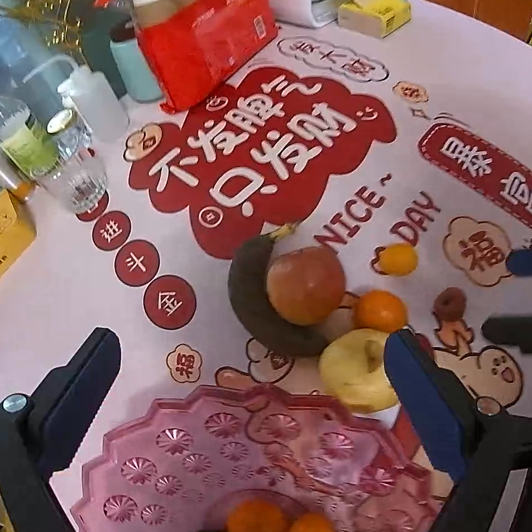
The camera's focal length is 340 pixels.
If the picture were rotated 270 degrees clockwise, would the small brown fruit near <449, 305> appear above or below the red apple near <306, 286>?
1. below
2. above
2.
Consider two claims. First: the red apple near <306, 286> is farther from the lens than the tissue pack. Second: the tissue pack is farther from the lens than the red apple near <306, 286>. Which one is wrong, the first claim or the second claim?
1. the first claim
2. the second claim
1.
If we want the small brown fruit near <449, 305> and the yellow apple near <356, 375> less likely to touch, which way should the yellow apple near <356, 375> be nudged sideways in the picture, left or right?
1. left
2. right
1.
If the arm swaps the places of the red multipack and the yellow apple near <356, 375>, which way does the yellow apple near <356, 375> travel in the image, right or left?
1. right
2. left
2.
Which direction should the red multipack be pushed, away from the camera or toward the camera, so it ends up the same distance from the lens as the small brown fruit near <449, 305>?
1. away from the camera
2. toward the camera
2.
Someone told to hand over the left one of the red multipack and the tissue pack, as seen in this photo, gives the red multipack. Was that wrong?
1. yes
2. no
2.
